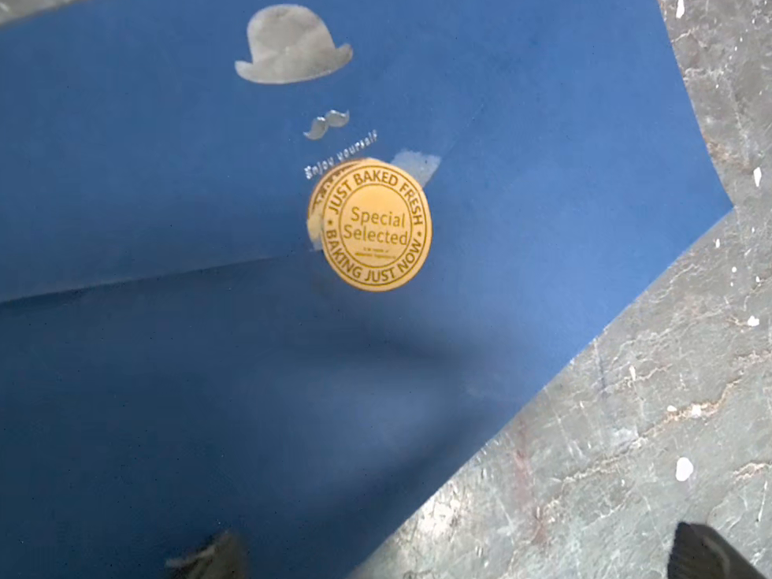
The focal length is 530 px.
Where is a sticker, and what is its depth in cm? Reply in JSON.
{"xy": [369, 231], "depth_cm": 11.2}
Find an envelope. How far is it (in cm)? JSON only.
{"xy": [95, 404], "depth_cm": 8.7}
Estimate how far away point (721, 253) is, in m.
0.173
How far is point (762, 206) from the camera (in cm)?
18.5
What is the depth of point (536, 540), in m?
0.133
